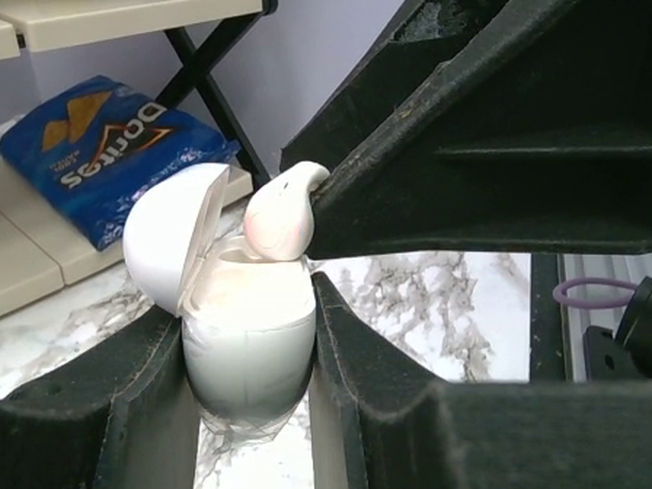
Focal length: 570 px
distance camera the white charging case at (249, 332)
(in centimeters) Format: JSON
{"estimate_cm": 9.2}
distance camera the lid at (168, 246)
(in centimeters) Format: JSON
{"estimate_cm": 9.3}
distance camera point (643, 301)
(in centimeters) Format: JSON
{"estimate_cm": 36.6}
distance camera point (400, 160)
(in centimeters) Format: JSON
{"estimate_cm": 12.4}
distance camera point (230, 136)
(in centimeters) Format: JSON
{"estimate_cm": 65.6}
